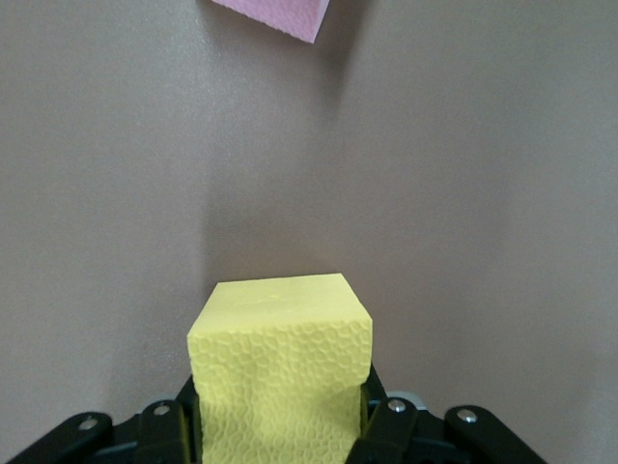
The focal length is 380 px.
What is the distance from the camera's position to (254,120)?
0.18 metres

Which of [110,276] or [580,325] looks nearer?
[110,276]

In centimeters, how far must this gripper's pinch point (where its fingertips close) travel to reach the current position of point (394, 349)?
6.1

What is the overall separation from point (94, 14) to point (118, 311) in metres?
0.14

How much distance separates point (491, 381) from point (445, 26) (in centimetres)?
18.3

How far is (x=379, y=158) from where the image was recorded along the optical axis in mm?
183

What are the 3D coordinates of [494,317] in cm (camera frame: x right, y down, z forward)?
(9.7, 4.4, 19.6)

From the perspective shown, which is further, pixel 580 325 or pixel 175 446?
pixel 580 325

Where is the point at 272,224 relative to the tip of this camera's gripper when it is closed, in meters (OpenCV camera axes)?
(-0.008, -0.064, 0.018)

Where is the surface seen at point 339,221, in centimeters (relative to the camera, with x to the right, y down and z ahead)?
(1.4, -0.6, 18.4)

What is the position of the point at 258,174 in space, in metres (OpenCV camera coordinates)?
(-0.025, -0.028, 0.179)

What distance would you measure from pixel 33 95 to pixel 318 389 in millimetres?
177

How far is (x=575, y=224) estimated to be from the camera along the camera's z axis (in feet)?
0.64

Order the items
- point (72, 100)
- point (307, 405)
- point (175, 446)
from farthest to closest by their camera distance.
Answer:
point (72, 100), point (307, 405), point (175, 446)

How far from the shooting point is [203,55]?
6.75 inches

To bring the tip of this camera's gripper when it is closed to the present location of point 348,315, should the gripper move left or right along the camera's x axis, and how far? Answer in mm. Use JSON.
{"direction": "right", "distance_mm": 23}

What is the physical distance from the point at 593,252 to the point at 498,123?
0.09m

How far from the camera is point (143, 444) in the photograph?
0.304 feet

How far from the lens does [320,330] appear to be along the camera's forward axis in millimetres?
118

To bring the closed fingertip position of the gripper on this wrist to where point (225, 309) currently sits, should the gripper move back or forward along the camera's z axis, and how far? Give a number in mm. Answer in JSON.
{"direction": "back", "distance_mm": 29}

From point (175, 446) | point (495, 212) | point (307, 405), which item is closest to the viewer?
point (175, 446)

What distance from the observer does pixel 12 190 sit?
17.1 cm

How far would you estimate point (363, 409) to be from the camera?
12.6cm

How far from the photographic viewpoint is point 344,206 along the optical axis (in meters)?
0.18

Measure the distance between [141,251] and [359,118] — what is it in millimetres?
122

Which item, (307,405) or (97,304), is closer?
(307,405)

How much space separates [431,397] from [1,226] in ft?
0.74
